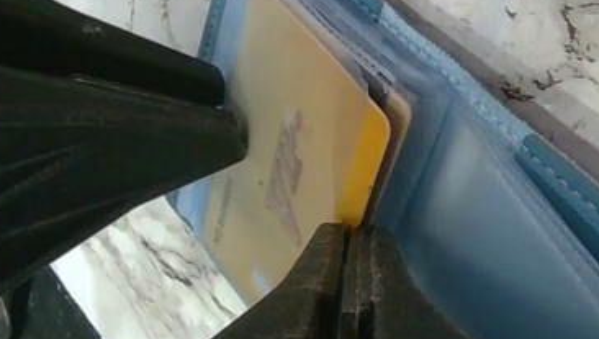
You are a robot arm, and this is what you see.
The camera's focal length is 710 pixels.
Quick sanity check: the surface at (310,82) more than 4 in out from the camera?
Yes
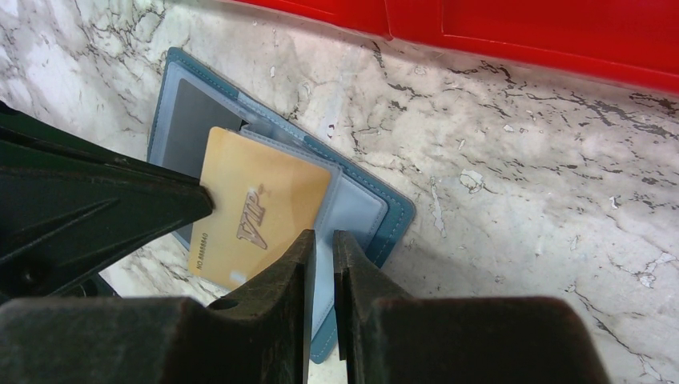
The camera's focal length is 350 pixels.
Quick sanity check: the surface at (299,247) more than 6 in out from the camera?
No
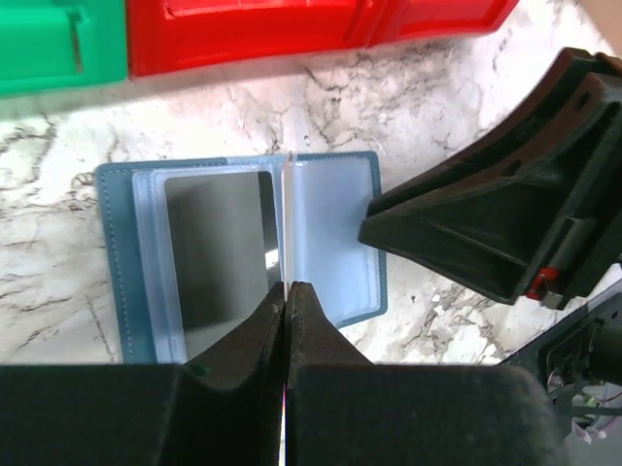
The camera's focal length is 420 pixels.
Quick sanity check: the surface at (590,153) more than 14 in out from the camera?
No
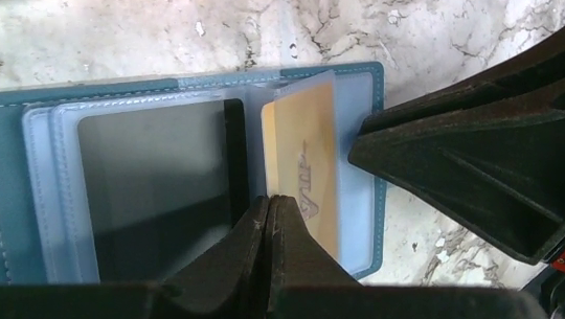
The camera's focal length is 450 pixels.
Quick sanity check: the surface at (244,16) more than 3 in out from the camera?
Yes
